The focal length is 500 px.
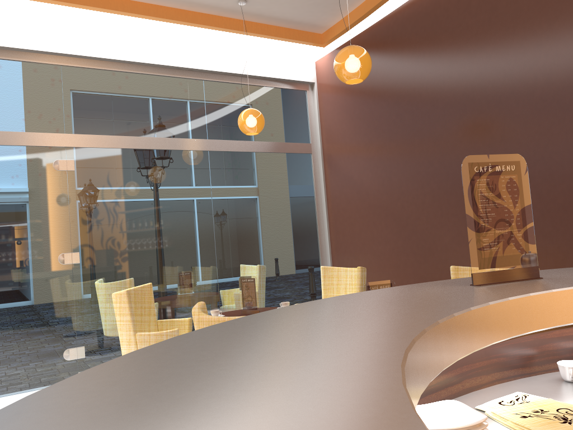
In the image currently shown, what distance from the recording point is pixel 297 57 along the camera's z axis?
6889 mm

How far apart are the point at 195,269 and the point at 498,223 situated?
4.75m

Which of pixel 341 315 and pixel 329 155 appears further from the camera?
pixel 329 155

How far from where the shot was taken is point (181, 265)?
5878mm

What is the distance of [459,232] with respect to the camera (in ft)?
16.1

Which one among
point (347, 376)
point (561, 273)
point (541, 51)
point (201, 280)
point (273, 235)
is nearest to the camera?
point (347, 376)

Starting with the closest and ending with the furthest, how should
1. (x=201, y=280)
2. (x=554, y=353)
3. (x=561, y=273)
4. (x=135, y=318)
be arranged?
(x=554, y=353)
(x=561, y=273)
(x=135, y=318)
(x=201, y=280)

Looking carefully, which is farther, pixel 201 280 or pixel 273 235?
pixel 273 235

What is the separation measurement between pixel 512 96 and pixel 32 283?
4.91 m

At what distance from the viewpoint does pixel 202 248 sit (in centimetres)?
603

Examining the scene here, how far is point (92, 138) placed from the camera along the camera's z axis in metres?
5.49

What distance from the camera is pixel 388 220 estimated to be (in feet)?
19.2

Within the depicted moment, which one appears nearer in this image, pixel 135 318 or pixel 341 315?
pixel 341 315

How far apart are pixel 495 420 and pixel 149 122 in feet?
17.5

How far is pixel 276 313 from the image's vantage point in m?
1.30

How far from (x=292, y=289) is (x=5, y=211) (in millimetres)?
3483

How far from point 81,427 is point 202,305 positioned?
77.6 inches

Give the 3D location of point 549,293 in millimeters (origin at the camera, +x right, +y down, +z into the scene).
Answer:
(696, 207, 1315)

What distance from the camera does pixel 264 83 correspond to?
21.9 ft

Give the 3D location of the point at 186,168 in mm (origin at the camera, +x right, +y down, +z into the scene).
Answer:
(-1211, -560, 6018)

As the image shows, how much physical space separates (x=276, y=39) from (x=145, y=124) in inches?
77.7

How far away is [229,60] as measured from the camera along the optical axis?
6350 mm

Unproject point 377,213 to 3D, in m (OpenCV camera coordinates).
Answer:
(1.10, -0.02, 6.02)
